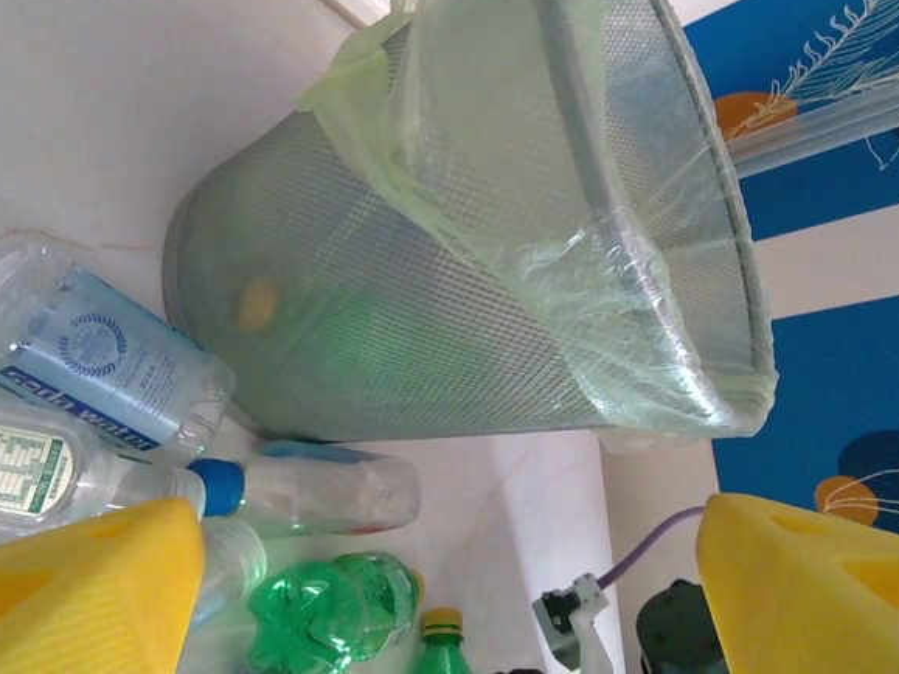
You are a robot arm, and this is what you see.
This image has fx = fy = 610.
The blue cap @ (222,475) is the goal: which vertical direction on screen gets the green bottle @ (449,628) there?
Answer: up
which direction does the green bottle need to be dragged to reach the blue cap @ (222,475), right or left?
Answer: left
